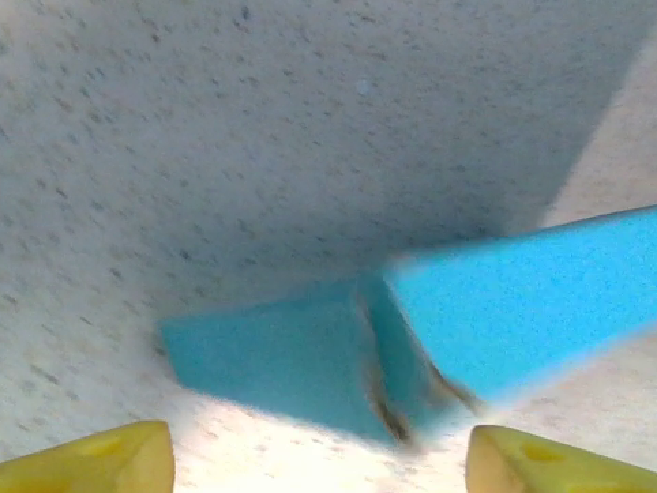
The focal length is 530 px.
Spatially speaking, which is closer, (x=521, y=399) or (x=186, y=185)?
(x=186, y=185)

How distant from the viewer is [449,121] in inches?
11.24

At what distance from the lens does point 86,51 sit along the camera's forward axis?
19.4 cm

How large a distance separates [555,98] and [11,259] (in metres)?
0.305

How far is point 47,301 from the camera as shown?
0.188m

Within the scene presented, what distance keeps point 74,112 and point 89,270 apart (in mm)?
58

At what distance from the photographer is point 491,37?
0.300 m

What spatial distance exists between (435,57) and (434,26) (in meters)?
0.016

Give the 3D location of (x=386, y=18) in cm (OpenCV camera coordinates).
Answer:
(2.8, -11.2, 26.3)

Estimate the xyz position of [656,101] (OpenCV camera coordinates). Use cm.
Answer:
(23.5, -10.4, 38.7)

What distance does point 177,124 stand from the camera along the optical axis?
212 mm

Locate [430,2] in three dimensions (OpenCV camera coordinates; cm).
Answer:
(5.2, -12.6, 27.7)

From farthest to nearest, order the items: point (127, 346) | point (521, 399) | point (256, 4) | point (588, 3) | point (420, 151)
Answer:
point (588, 3)
point (521, 399)
point (420, 151)
point (256, 4)
point (127, 346)

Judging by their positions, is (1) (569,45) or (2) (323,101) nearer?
(2) (323,101)

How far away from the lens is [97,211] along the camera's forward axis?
0.645 feet

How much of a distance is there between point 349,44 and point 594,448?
0.309m

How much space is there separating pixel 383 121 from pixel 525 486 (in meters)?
0.215

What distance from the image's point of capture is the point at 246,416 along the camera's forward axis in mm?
230

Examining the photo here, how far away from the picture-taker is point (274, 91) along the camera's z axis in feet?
0.765

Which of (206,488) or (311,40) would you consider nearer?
(206,488)

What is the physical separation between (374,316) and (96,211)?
0.139 meters

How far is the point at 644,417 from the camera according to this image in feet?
1.284

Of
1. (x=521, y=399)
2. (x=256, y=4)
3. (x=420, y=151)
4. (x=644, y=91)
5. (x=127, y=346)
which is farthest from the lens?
(x=644, y=91)
